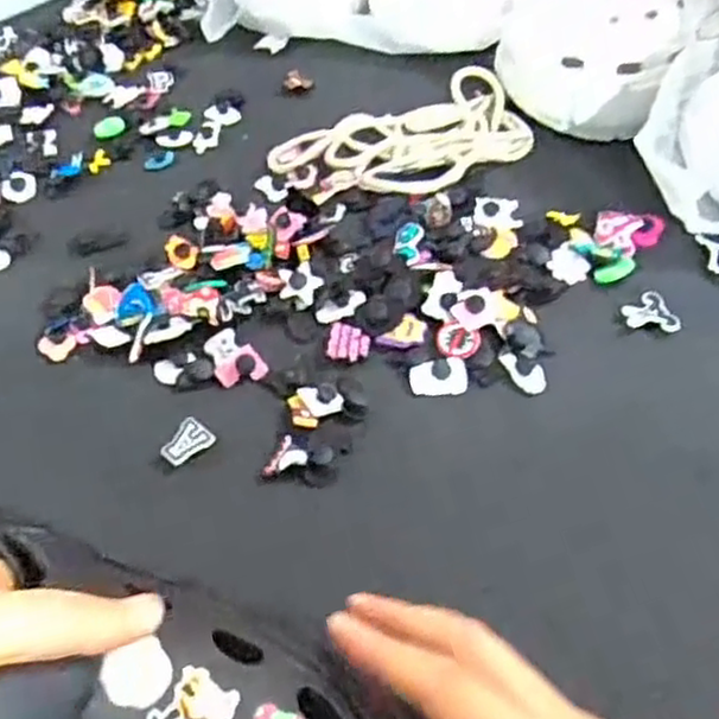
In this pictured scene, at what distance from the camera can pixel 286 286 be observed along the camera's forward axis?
0.493 m

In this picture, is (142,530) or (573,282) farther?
(573,282)

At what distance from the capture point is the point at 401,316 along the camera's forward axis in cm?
48.1

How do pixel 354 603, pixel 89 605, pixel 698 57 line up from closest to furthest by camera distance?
1. pixel 89 605
2. pixel 354 603
3. pixel 698 57

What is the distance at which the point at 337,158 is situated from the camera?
588mm

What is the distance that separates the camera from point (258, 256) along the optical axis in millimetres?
510

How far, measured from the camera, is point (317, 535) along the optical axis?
423 millimetres

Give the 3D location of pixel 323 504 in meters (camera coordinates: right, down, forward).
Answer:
(-0.019, 0.076, 0.428)

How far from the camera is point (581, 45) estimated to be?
545mm

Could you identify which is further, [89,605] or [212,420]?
[212,420]

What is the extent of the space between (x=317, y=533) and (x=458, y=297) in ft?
0.528

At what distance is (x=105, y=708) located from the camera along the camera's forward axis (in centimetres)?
26.3

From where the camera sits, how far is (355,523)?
0.432 meters

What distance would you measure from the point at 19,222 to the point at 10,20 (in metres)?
0.267

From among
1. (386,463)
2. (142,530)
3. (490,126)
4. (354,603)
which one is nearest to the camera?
(354,603)

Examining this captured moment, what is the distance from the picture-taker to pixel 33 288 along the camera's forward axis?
531mm

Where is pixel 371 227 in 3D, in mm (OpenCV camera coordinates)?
(8, -88, 537)

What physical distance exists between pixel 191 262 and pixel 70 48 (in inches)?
11.58

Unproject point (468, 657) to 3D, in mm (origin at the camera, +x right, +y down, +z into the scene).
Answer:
(39, 107, 298)

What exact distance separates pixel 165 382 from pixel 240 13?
1.250 feet

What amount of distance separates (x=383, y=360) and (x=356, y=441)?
55mm

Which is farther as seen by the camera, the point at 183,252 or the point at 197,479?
the point at 183,252

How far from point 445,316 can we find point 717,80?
22.7 centimetres
